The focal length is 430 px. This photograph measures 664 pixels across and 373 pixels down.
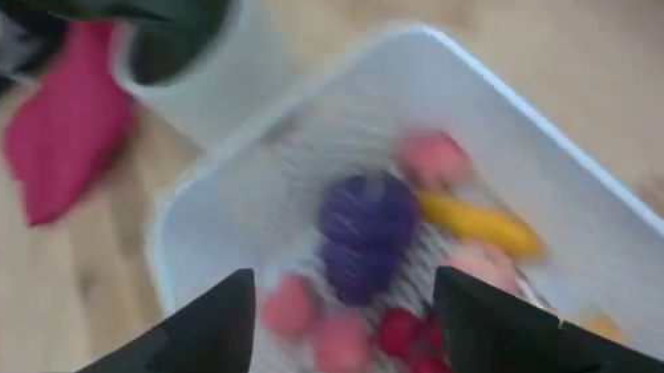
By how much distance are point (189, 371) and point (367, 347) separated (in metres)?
0.159

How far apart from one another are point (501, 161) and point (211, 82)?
6.25 inches

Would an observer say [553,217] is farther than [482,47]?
No

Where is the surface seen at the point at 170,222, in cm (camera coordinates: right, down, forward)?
(-7.2, 1.6, 18.6)

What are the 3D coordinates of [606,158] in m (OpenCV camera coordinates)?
(0.132, -0.013, 0.216)

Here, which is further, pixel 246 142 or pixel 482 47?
pixel 482 47

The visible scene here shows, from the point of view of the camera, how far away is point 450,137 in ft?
0.721

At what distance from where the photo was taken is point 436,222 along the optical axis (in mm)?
221

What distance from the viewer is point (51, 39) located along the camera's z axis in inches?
16.81

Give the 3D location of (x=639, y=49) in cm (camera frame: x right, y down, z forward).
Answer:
(15.5, -6.9, 23.1)

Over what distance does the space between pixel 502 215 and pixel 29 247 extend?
0.362m

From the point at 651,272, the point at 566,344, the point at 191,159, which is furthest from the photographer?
the point at 191,159

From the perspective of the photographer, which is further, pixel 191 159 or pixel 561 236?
pixel 191 159

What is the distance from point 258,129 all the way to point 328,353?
0.111 meters

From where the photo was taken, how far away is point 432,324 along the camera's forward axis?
0.665 feet

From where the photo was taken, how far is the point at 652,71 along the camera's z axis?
22.5 centimetres

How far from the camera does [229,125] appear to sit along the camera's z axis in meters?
0.278

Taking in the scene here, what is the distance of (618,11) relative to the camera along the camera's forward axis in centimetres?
24.3

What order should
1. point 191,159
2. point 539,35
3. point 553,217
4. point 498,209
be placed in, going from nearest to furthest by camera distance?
point 553,217 → point 498,209 → point 539,35 → point 191,159

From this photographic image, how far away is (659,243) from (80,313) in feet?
1.085

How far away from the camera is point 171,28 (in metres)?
0.247

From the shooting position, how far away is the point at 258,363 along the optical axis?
0.233 m

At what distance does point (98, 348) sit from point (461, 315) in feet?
0.905
